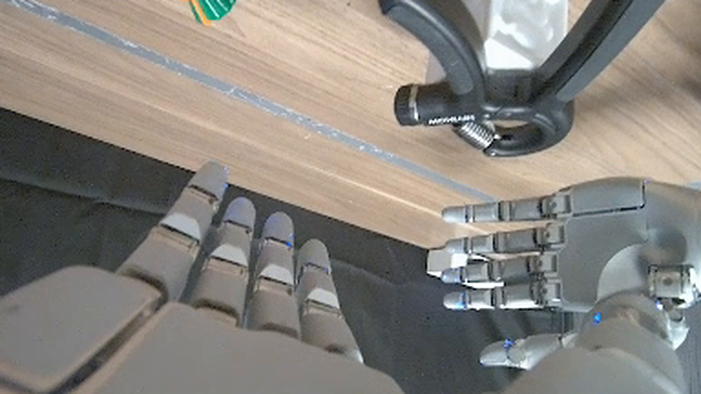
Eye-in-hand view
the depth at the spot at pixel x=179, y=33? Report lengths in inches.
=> 12.8 inches
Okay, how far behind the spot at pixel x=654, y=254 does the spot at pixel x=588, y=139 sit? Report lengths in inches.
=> 4.2 inches
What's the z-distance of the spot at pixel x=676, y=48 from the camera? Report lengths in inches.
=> 11.1 inches
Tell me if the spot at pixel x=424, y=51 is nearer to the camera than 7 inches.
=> no
